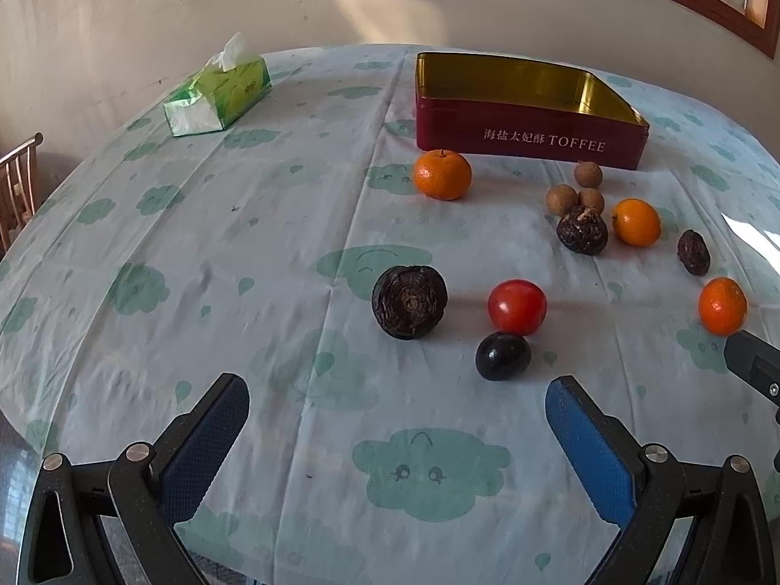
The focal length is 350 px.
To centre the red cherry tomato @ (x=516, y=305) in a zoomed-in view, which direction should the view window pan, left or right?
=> right
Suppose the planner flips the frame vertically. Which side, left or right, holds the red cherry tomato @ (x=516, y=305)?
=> right
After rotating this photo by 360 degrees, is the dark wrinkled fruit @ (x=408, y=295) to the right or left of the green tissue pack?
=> right
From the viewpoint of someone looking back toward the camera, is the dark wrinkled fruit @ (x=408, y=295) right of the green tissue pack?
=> no
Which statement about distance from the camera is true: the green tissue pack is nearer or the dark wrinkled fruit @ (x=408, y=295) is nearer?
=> the dark wrinkled fruit is nearer
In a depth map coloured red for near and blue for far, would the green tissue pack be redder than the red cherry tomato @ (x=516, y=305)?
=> no
